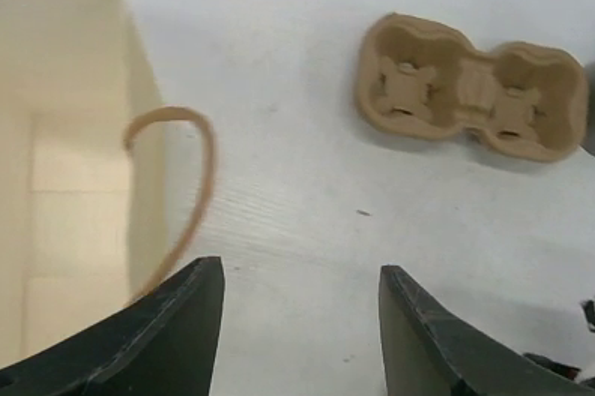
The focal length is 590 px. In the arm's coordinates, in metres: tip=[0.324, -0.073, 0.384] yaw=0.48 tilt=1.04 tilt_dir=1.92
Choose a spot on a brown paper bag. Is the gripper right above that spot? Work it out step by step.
Brown paper bag: at (2, 222)
Spot straight below the gripper: (228, 283)
Offset right in the picture: about -0.167 m
Offset up in the picture: about 0.042 m
Picture right, in the arm's axes = (cos(yaw), sin(yaw)) = (cos(0.48), sin(0.48)) = (0.887, 0.462)
Picture up, in the arm's axes = (-sin(yaw), cos(yaw)) = (-0.462, 0.887)
Move = offset right * picture right + offset up * picture up = -0.167 * (0.887, 0.462) + 0.042 * (-0.462, 0.887) = (-0.168, -0.040) m
Goal = tip + move = (0.324, -0.073) + (-0.168, -0.040) = (0.156, -0.113) m
Distance to move = sqrt((-0.168)^2 + (-0.040)^2) = 0.173 m
Lined up (within 0.02 m)? 0.173 >= 0.02, so no
